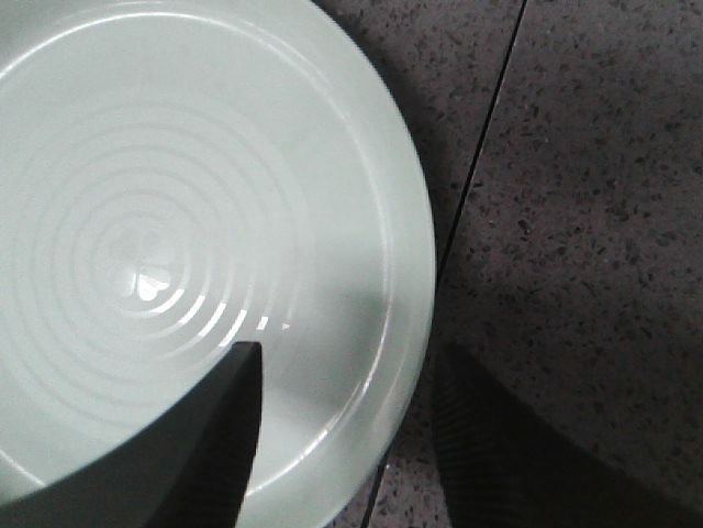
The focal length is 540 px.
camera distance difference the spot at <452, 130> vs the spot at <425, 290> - 3.2 cm
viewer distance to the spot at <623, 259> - 15.4 cm
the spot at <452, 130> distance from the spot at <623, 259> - 6.0 cm
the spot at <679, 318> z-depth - 15.1 cm
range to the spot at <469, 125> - 16.1 cm
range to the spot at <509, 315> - 15.7 cm
